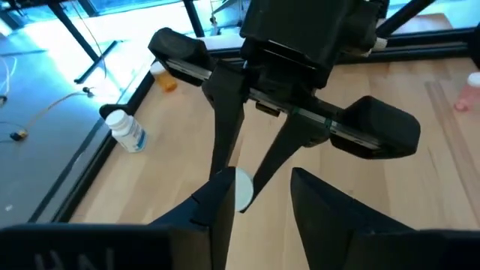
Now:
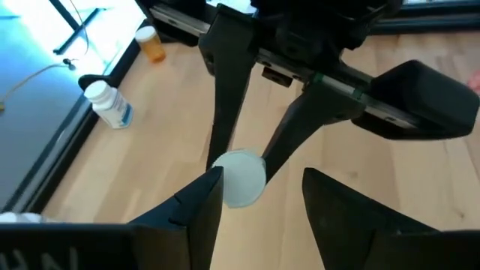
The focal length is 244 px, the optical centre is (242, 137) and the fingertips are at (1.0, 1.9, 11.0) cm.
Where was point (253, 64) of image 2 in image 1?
[244, 102]
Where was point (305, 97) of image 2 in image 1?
[284, 127]
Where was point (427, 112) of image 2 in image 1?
[379, 136]
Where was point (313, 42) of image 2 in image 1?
[287, 85]
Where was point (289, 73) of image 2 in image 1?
[274, 106]
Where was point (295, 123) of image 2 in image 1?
[277, 146]
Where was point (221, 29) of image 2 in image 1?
[218, 77]
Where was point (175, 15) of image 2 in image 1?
[186, 65]
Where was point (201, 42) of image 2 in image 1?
[203, 86]
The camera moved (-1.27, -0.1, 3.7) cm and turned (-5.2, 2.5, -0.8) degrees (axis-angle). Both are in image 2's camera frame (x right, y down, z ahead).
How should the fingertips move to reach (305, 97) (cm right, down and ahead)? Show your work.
In image 1: (284, 127)
Lens distortion: small
Without the rotation = (284, 127) rotated by (5.2, -2.5, 0.8) degrees = (274, 105)
Parallax in x = 274 − 305 = -31 px
Pixels from centre = 274 − 242 = 32 px
Depth = (focal length × move right − pixels from centre × move ahead) ÷ parallax = (244 × (-1.27) − 32 × 3.7) ÷ (-31) = (-309.88 − 118.4) ÷ (-31) = -428.28 ÷ (-31) = 13.8 cm
Right of the camera = (x − centre x) × depth ÷ focal length = (305 − 242) × 13.8 ÷ 244 = 3.6 cm
Down from the camera = (y − centre y) × depth ÷ focal length = (97 − 137) × 13.8 ÷ 244 = -2.3 cm
From the fingertips = (right, down, depth) − fingertips = (3.6, -2.3, 13.8) − (1.0, 1.9, 11.0) = (2.6, -4.2, 2.8) cm
Would the fingertips close on that exact spot? no
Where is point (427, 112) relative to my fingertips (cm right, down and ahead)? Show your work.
In image 1: (379, 136)
Lens distortion: small
Without the rotation = (379, 136) rotated by (5.2, -2.5, 0.8) degrees = (366, 116)
Parallax in x = 366 − 427 = -61 px
Pixels from centre = 366 − 242 = 124 px
Depth = (focal length × move right − pixels from centre × move ahead) ÷ parallax = (244 × (-1.27) − 124 × 3.7) ÷ (-61) = (-309.88 − 458.8) ÷ (-61) = -768.68 ÷ (-61) = 12.6 cm
Right of the camera = (x − centre x) × depth ÷ focal length = (427 − 242) × 12.6 ÷ 244 = 9.6 cm
Down from the camera = (y − centre y) × depth ÷ focal length = (112 − 137) × 12.6 ÷ 244 = -1.3 cm
From the fingertips = (right, down, depth) − fingertips = (9.6, -1.3, 12.6) − (1.0, 1.9, 11.0) = (8.6, -3.2, 1.6) cm
Would the fingertips close on that exact spot? no
